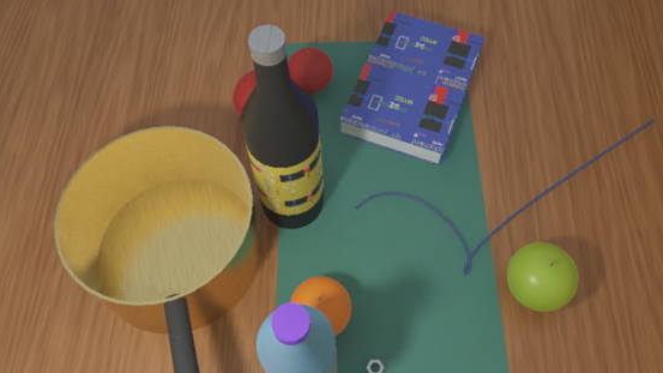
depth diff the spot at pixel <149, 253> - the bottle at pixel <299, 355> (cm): 23.0
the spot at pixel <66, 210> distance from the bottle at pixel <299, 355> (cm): 31.2
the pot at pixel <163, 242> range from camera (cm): 76.5
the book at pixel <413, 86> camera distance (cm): 82.8
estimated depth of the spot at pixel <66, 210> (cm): 67.8
